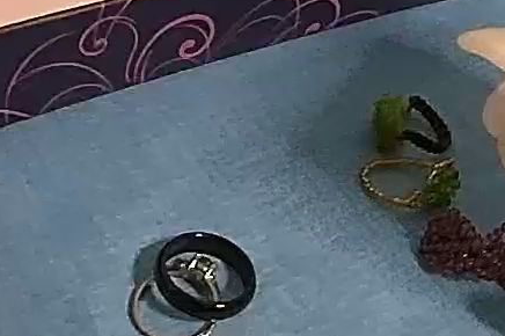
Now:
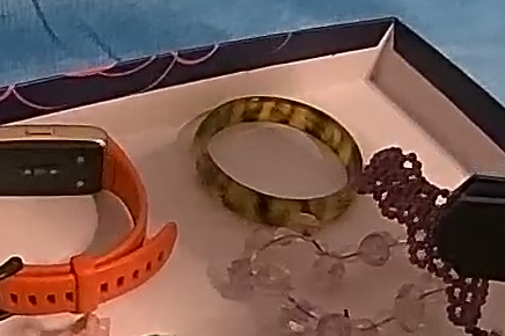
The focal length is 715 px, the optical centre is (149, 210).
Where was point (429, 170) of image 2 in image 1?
out of view
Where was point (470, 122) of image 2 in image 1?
out of view
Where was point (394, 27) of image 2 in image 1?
out of view
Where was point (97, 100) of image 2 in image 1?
out of view
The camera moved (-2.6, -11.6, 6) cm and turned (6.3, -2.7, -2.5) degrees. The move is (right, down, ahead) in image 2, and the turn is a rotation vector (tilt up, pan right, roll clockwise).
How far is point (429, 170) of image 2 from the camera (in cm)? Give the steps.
Match in image 1: out of view, so can't triangulate
Depth: about 26.4 cm
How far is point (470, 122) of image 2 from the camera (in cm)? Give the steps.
Match in image 1: out of view, so can't triangulate
Depth: about 26.3 cm
